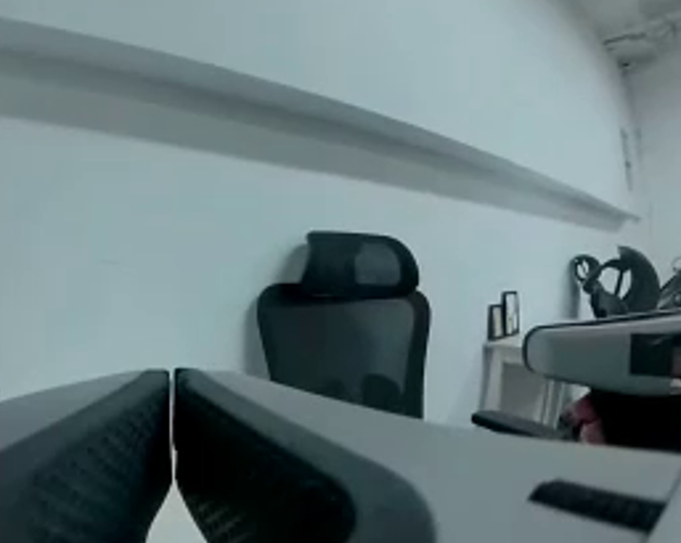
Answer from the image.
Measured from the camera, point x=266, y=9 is 0.89 meters away.
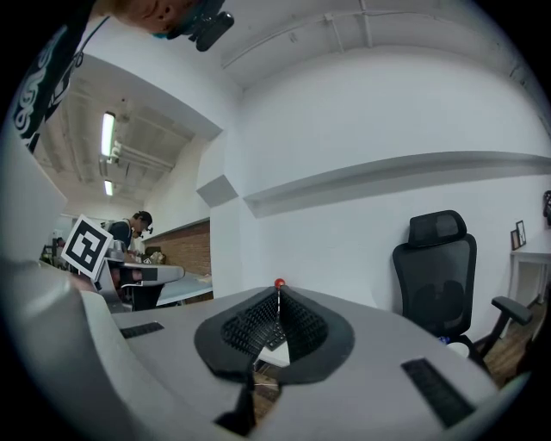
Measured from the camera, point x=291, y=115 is 0.96 meters away.
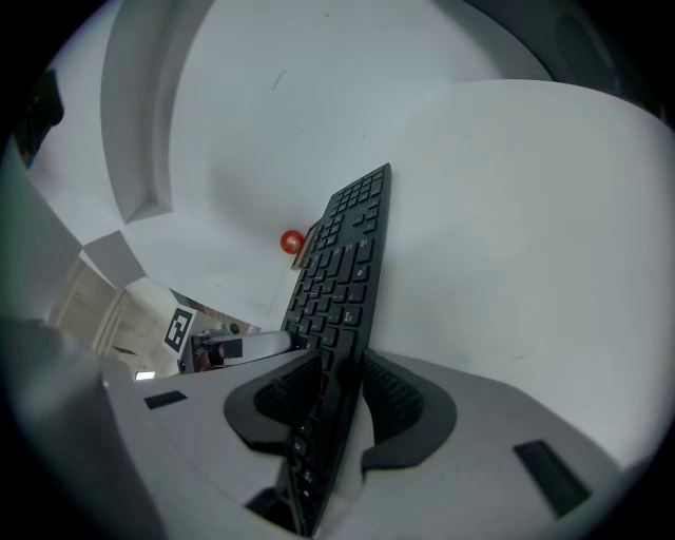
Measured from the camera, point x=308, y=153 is 0.35 meters away.
